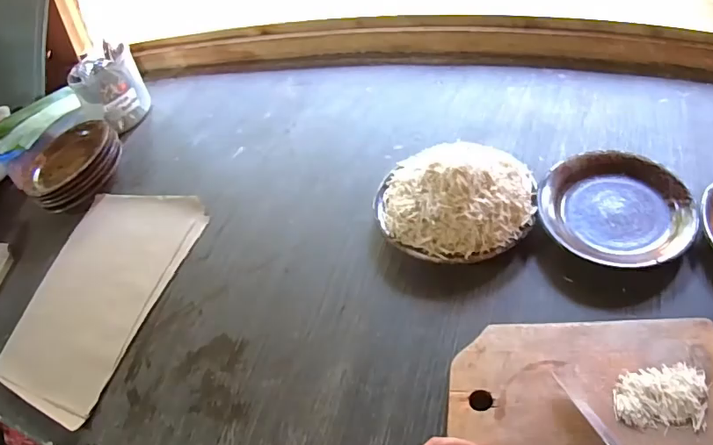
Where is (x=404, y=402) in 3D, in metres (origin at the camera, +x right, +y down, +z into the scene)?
(0.042, 0.170, 0.495)

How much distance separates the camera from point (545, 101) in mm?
771

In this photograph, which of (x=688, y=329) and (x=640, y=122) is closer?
(x=688, y=329)

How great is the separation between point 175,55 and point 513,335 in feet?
3.258

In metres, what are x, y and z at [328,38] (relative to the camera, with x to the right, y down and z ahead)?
(-0.064, -0.351, 1.006)

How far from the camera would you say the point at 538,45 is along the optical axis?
87.0 cm

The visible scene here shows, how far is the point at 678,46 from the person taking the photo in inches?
29.83

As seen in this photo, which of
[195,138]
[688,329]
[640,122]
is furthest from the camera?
[195,138]

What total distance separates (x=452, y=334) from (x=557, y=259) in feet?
0.480

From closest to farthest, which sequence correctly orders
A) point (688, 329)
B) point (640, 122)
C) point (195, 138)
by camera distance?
point (688, 329) < point (640, 122) < point (195, 138)

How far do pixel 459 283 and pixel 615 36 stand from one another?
0.548 meters

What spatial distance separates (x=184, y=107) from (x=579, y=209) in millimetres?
763

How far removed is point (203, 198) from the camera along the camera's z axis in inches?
31.19

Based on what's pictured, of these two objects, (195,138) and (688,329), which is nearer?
(688,329)

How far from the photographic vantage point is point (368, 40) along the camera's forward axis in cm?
98.2

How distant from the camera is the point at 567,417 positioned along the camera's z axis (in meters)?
0.425

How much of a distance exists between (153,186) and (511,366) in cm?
63.5

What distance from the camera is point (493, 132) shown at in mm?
746

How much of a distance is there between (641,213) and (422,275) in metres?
0.267

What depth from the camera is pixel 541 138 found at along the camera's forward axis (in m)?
0.713

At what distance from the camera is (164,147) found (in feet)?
3.034

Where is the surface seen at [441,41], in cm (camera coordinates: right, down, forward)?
(14.4, -32.9, 94.0)
